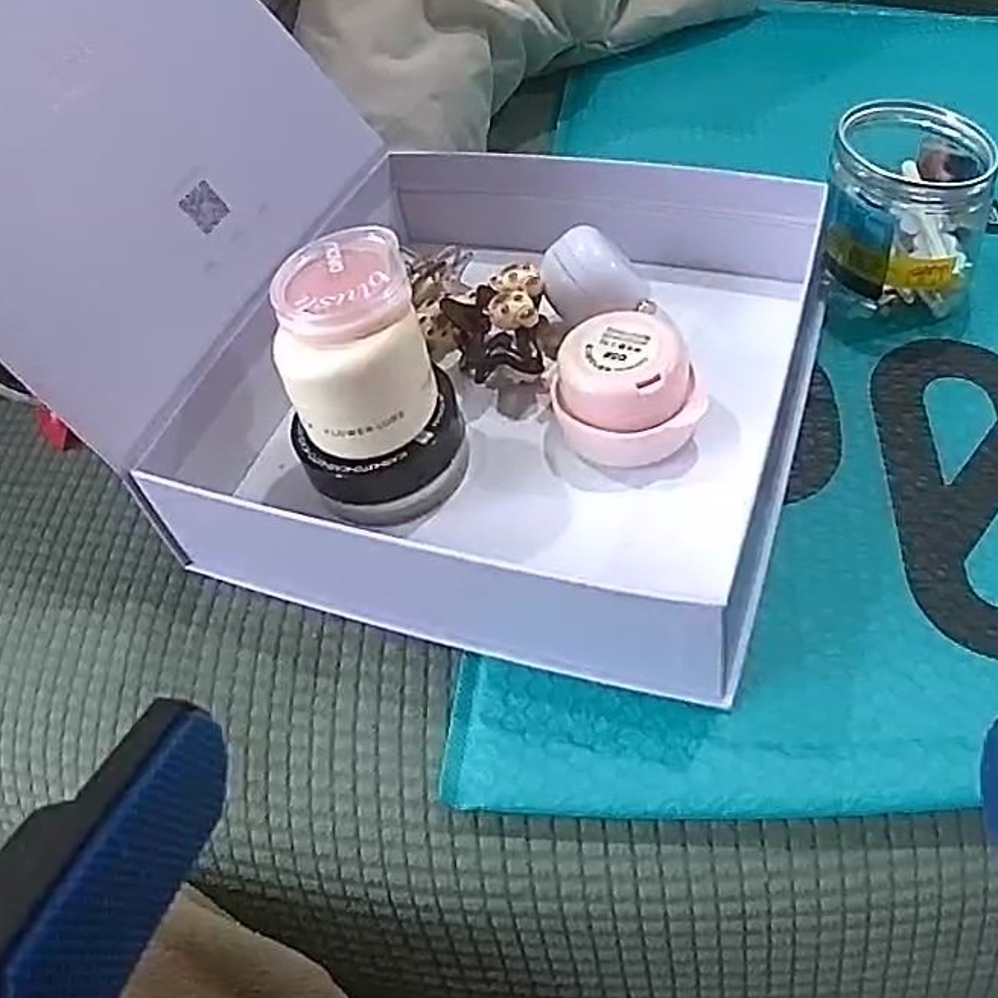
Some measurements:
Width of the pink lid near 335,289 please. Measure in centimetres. 4.8
